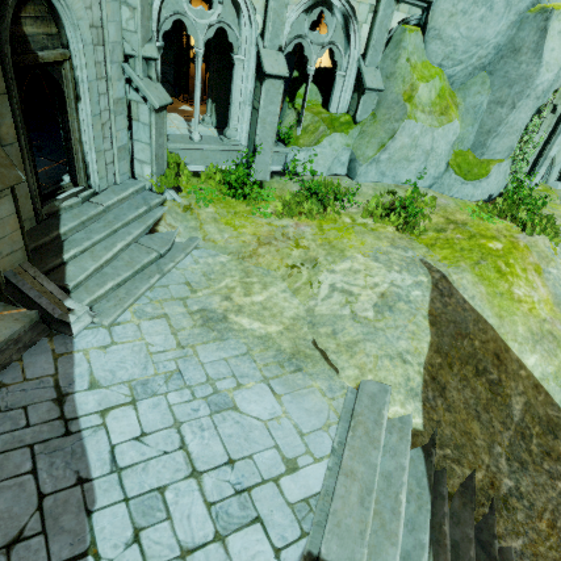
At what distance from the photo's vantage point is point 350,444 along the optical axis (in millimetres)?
6532

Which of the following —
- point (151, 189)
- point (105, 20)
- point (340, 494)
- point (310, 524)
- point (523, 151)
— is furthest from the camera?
point (523, 151)

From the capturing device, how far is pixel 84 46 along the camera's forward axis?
882cm

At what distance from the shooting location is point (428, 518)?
599 cm

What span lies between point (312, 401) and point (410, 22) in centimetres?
1162

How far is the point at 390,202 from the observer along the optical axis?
12.5m

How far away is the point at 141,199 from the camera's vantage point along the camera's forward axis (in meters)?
10.9

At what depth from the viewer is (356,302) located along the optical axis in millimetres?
9203

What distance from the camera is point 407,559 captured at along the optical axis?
5.47 m

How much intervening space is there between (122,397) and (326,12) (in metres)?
10.9

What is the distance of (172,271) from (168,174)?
2.92 m

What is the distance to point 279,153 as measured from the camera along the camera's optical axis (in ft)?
43.7

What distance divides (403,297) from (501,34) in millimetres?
8838

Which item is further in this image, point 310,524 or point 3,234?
point 3,234

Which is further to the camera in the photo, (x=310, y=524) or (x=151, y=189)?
(x=151, y=189)

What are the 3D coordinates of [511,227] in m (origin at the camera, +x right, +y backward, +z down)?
(7.21, -12.68, -1.60)

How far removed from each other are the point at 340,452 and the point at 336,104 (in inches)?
424

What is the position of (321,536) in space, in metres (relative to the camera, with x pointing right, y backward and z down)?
(0.55, -5.30, 3.47)

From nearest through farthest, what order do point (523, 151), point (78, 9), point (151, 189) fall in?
point (78, 9) → point (151, 189) → point (523, 151)

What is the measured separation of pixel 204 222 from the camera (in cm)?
1118

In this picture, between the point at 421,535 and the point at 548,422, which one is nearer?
the point at 421,535

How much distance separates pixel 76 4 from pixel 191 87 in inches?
330

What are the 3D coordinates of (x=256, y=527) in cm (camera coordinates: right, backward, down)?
(-31, -531, 329)
